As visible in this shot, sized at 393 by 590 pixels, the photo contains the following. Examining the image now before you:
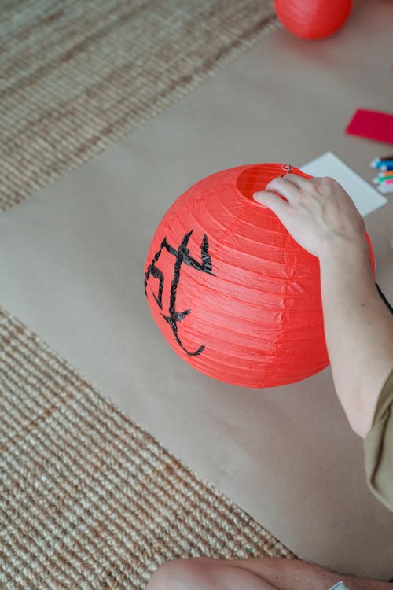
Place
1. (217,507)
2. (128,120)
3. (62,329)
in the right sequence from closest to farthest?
(217,507)
(62,329)
(128,120)

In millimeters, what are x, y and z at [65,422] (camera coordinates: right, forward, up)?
(-237, 1147, -230)

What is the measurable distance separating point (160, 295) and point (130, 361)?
11.2 inches

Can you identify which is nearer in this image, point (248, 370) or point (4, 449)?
point (248, 370)

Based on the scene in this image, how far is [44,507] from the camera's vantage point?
3.47 ft

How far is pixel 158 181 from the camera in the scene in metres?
1.46

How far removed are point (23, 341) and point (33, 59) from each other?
35.9 inches

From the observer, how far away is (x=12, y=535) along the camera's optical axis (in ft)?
3.38

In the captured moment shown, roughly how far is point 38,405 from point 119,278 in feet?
1.00

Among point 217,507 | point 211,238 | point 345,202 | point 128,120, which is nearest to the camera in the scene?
point 345,202

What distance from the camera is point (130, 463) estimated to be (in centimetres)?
110

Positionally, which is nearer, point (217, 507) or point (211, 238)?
point (211, 238)

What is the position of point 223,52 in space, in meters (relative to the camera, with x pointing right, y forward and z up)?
(0.07, 1.74, 0.67)

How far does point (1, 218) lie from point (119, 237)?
0.94 feet

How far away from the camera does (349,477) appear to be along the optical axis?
105 centimetres

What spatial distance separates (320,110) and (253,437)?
876mm

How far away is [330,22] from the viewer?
1.64m

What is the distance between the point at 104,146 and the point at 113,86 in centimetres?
23

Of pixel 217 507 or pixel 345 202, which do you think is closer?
pixel 345 202

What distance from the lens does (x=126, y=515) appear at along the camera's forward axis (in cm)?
104

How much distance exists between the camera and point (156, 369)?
1.19m

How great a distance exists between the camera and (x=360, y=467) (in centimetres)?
106

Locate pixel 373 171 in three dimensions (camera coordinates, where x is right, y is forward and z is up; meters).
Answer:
(0.41, 1.45, 0.28)
